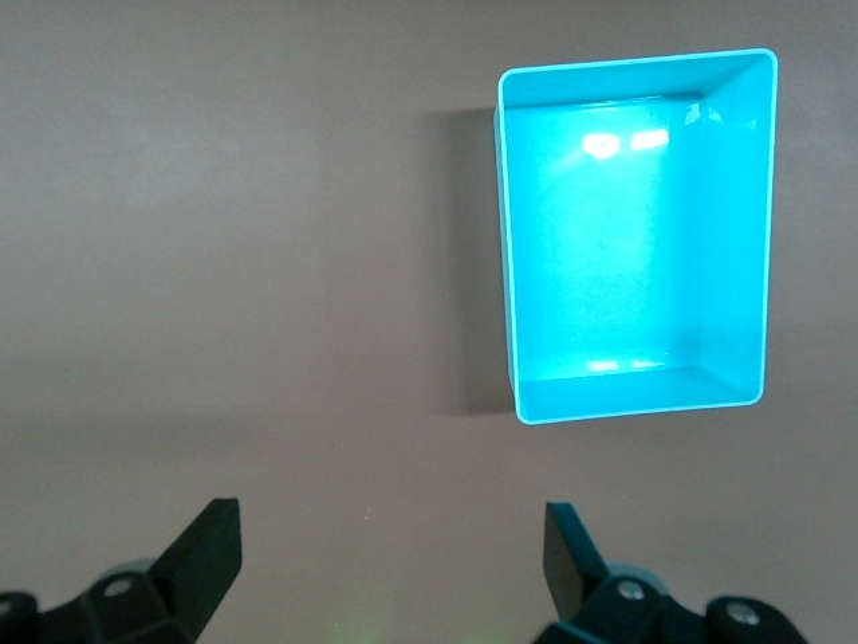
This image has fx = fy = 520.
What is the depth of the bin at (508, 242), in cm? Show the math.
Physical size: about 32.2 cm
Edge pixels: (634, 59), (653, 411)
Size in pixels = sqrt((653 - 634)^2 + (411 - 59)^2) = 353 px
Distance = focal length * physical size / size in pixels = 520 * 32.2 / 353 = 47.4 cm
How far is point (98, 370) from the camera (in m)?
0.585
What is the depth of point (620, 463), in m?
0.617
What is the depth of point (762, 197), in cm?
46.7
